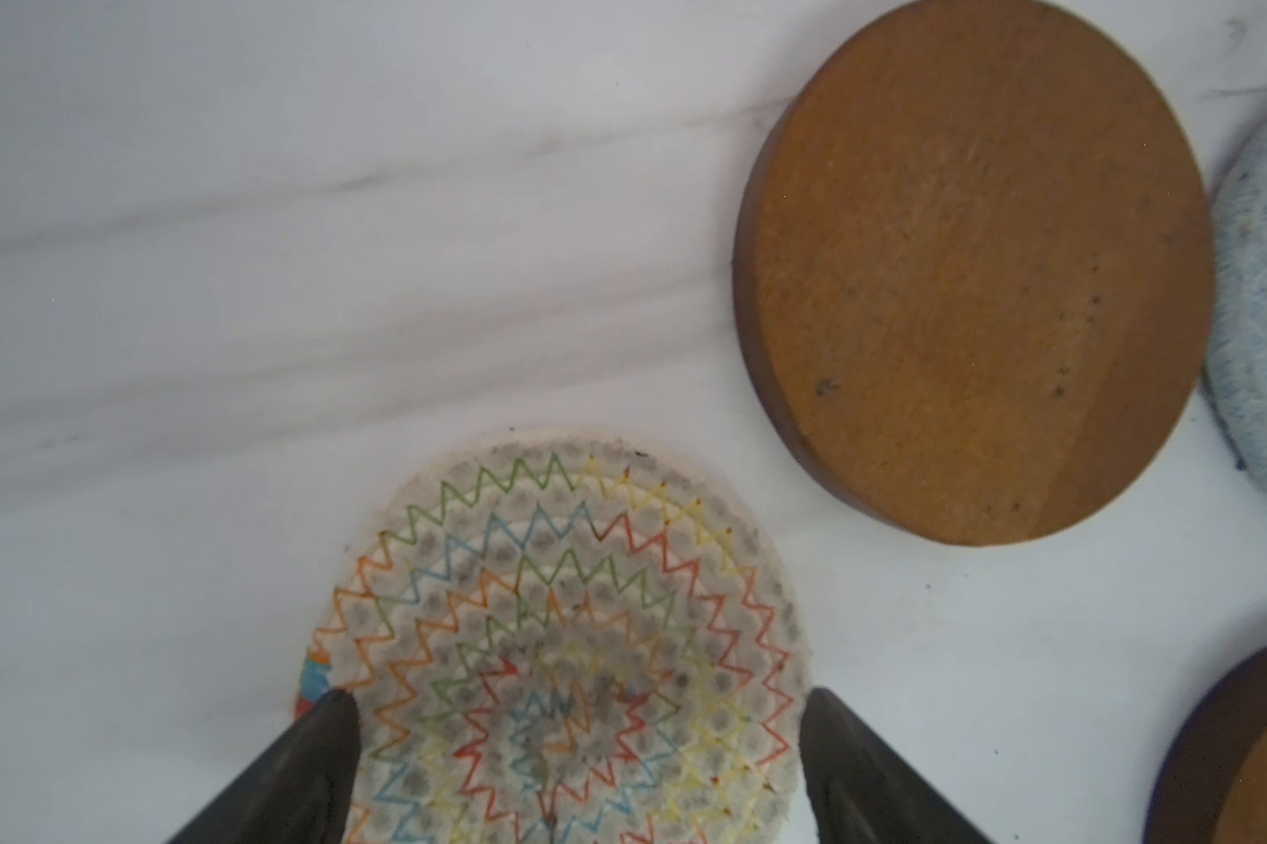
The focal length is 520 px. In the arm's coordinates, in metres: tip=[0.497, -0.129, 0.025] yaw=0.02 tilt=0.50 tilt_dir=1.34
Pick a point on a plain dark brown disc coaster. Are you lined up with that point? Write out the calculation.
Plain dark brown disc coaster: pixel (975, 265)
Where the gripper would land: (576, 697)
Offset right in the picture ≈ 0.079 m
Offset up in the picture ≈ 0.081 m
Picture right, in the arm's axes = (cos(yaw), sin(yaw)) = (cos(0.02), sin(0.02)) = (1.000, 0.020)
Picture up, in the arm's axes = (-sin(yaw), cos(yaw)) = (-0.020, 1.000)
Move = offset right × picture right + offset up × picture up = 0.079 × (1.000, 0.020) + 0.081 × (-0.020, 1.000) = (0.077, 0.083) m
New position = tip + move = (0.497, -0.129) + (0.077, 0.083) = (0.574, -0.046) m
Distance to move = √(0.077² + 0.083²) = 0.113 m
Lined up (within 0.02 m)? 0.113 ≥ 0.02, so no
